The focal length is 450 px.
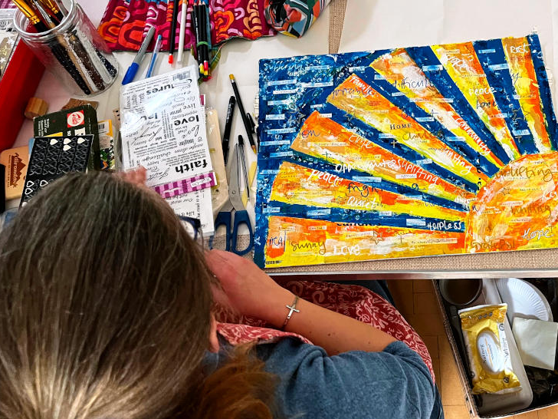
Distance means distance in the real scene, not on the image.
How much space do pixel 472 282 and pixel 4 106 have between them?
3.74 feet

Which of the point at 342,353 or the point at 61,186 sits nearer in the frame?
the point at 61,186

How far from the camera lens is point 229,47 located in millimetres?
919

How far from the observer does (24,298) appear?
1.31 feet

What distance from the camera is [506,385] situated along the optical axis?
1004mm

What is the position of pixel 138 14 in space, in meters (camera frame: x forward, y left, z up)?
(0.96, 0.30, 0.41)

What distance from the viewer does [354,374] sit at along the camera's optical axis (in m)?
0.56

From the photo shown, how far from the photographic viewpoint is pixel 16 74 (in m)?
0.88

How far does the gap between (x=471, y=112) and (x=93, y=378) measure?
70 centimetres

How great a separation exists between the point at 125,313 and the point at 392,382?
35 centimetres

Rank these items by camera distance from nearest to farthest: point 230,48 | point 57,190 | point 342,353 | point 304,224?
point 57,190 < point 342,353 < point 304,224 < point 230,48

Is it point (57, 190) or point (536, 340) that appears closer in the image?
point (57, 190)

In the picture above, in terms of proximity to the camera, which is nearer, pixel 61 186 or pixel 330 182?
pixel 61 186

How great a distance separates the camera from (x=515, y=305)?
1.10 meters

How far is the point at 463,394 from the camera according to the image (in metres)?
1.24

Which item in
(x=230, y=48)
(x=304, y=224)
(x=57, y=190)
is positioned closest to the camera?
(x=57, y=190)

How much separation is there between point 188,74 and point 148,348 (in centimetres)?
62

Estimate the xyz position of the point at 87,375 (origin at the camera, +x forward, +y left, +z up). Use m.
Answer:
(0.38, 0.16, -0.14)

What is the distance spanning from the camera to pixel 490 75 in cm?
78

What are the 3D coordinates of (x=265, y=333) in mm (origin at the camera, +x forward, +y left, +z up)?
(603, 18, -166)

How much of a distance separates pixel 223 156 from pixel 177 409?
1.57ft

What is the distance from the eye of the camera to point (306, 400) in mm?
537

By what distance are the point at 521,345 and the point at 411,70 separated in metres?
0.72
